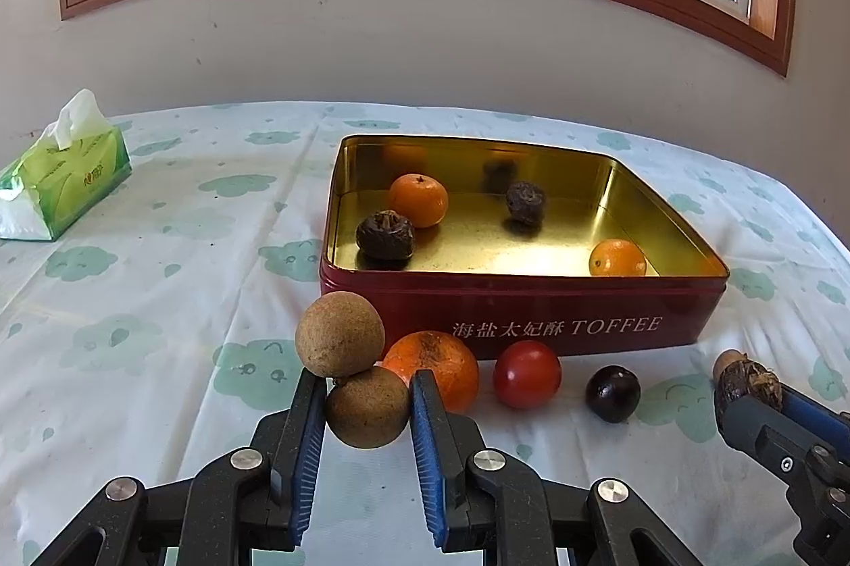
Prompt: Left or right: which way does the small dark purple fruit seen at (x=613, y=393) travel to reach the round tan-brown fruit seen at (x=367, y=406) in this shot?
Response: left

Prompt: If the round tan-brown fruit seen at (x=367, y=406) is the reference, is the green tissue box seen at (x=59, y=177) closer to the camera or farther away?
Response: farther

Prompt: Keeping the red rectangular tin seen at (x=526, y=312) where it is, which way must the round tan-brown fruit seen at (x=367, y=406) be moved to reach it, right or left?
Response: right

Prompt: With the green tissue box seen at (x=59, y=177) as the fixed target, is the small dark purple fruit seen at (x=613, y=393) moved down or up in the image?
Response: up

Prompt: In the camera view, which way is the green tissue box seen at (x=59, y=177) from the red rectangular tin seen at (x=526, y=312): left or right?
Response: left

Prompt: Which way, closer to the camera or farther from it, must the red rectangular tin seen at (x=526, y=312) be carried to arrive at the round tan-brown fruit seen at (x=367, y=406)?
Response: closer

